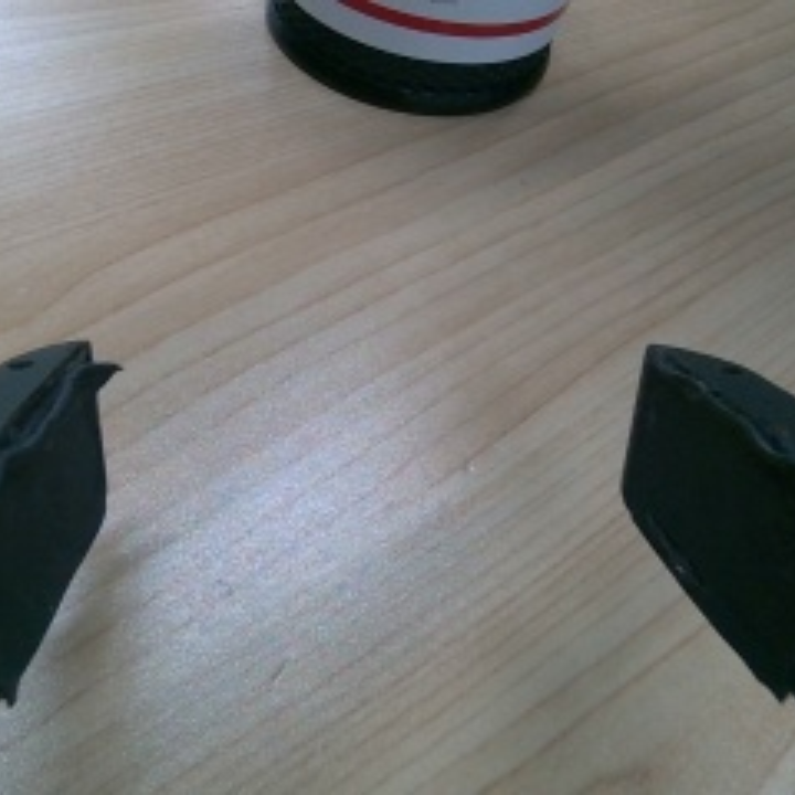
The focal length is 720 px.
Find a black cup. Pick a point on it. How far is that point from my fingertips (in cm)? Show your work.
Where the fingertips would meet: pixel (385, 410), depth ≈ 11.2 cm
Black cup: pixel (419, 48), depth ≈ 17.6 cm
Forward = object depth - fingertip depth = 17.6 - 11.2 = 6.4 cm
Right of the fingertips ≈ 1.4 cm
Down from the fingertips ≈ -8.8 cm
Distance = sqrt(forward^2 + right^2 + down^2) = sqrt(6.4^2 + 1.4^2 + (-8.8)^2) = 11.0 cm
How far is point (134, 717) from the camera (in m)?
0.10
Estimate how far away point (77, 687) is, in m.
0.11
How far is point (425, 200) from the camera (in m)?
0.17
